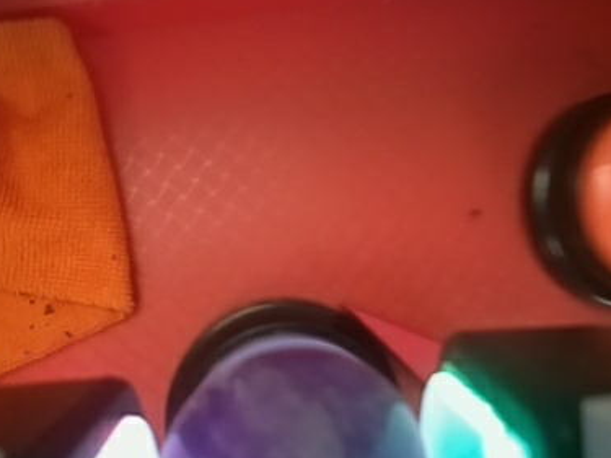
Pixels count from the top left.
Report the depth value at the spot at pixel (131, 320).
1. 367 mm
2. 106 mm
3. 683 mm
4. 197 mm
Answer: 4.
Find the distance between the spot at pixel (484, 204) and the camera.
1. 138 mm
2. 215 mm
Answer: 2.
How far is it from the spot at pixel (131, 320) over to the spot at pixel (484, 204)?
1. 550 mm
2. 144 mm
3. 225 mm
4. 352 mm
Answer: 2.
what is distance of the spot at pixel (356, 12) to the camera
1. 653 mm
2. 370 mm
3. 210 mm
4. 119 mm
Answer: 3.
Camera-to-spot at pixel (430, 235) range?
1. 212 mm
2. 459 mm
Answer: 1.
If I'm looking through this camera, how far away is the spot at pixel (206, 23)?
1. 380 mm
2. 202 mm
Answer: 2.
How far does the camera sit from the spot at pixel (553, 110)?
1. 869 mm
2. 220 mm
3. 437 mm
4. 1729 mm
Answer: 2.
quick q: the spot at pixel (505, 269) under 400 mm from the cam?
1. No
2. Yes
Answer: 2.
